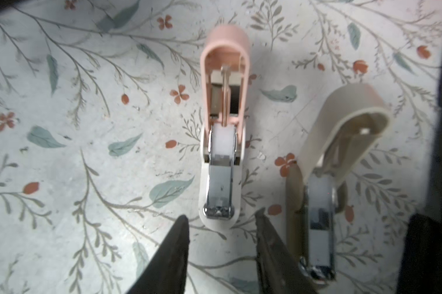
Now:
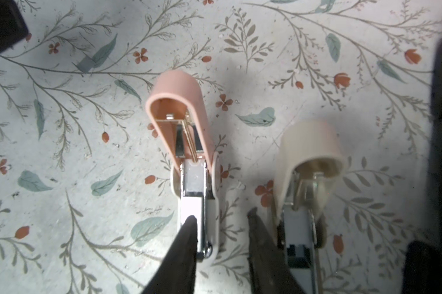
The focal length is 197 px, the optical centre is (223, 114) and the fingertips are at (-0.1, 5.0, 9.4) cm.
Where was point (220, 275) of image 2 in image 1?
[238, 237]
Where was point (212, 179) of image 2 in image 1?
[242, 143]
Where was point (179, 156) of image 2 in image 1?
[213, 117]
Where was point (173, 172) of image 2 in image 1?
[204, 134]
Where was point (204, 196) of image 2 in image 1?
[231, 159]
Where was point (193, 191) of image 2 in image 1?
[220, 155]
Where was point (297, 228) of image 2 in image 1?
[319, 193]
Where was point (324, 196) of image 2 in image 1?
[356, 159]
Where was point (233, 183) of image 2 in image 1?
[254, 153]
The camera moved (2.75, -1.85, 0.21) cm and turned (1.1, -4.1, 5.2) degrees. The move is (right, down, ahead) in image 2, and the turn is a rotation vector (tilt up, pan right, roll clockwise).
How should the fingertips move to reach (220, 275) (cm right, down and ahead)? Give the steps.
Match in image 1: (238, 237)
Lens distortion: small
With the camera's turn undone = (238, 237) rotated by (-1.1, 4.1, -5.2) degrees = (264, 241)
Disparity in x = 264 - 220 = 44 px
Pixels from centre = 264 - 223 = 41 px
Depth = (focal length * move right - pixels from centre * move ahead) / disparity = (197 * 2.75 - 41 * 0.21) / 44 = (541.75 - 8.61) / 44 = 533.14 / 44 = 12.1 cm
Right of the camera: about -0.1 cm
Down from the camera: about 9.3 cm
Offset = (right, down, depth) - fingertips = (-0.1, 9.3, 12.1) - (-0.1, 5.0, 9.4) = (0.0, 4.3, 2.7) cm
Between the fingers? no
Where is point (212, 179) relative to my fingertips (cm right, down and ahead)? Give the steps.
Match in image 1: (242, 143)
Lens distortion: small
With the camera's turn undone = (242, 143) rotated by (-1.1, 4.1, -5.2) degrees = (259, 145)
Disparity in x = 259 - 212 = 47 px
Pixels from centre = 259 - 223 = 36 px
Depth = (focal length * move right - pixels from centre * move ahead) / disparity = (197 * 2.75 - 36 * 0.21) / 47 = (541.75 - 7.56) / 47 = 534.19 / 47 = 11.4 cm
Right of the camera: about -0.6 cm
Down from the camera: about 3.5 cm
Offset = (right, down, depth) - fingertips = (-0.6, 3.5, 11.4) - (-0.1, 5.0, 9.4) = (-0.5, -1.5, 2.0) cm
Between the fingers? no
